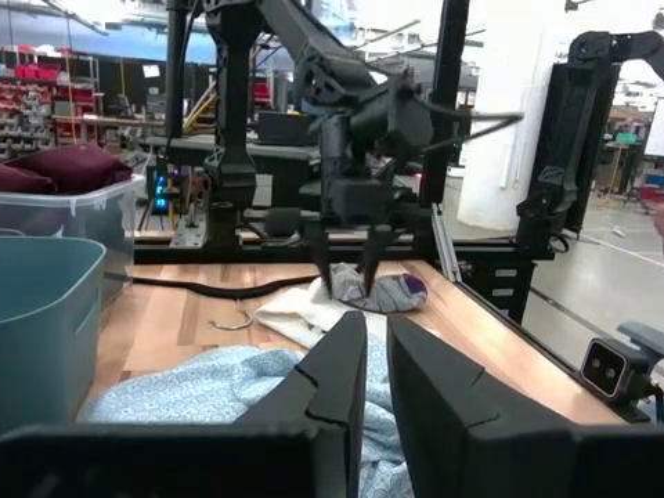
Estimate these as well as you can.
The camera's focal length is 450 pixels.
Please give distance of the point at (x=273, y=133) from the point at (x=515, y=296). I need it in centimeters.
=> 78.0 centimeters
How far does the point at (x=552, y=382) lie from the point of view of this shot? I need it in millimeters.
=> 474 millimeters
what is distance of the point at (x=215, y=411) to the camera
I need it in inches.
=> 11.6 inches
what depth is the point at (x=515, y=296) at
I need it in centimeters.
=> 90.6 centimeters
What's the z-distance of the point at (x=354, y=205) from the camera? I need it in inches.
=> 17.8 inches
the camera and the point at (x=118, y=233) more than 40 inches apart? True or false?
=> false
